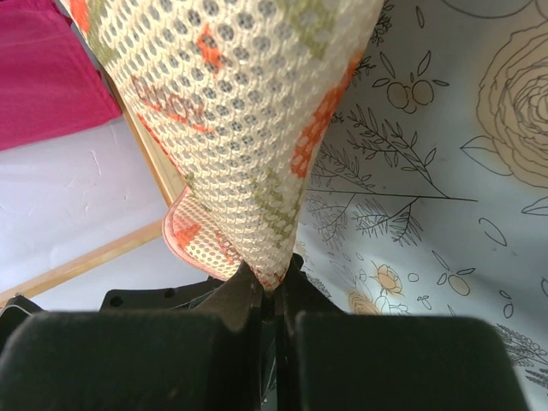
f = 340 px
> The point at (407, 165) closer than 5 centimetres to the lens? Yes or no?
No.
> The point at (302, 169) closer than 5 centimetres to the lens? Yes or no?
No.
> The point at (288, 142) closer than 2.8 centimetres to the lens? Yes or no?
No.
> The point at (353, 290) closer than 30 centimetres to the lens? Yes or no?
Yes.
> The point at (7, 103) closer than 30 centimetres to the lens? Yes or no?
No.
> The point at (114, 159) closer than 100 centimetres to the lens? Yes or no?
Yes.
